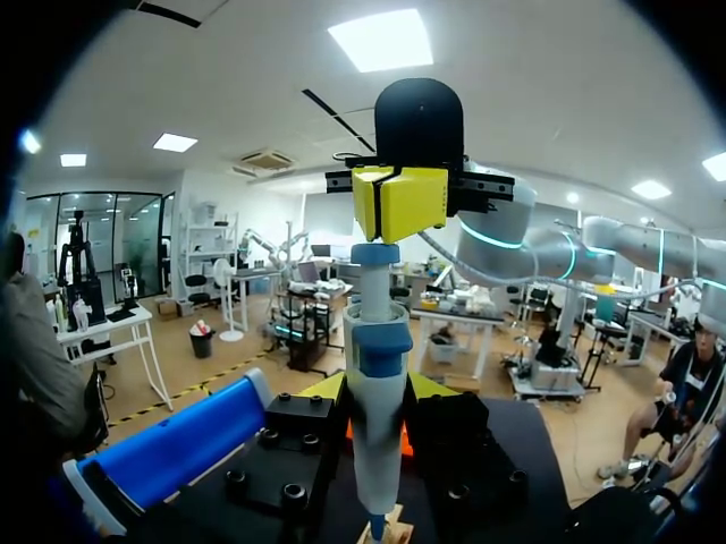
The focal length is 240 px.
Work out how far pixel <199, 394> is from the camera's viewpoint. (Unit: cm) ~139.3 cm
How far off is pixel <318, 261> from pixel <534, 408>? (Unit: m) ~5.542 m
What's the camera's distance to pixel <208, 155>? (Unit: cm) ~279.3 cm
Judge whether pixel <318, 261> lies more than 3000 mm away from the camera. yep
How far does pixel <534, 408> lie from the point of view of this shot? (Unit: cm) ~54.4 cm
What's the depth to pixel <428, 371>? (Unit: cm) ~219.9 cm
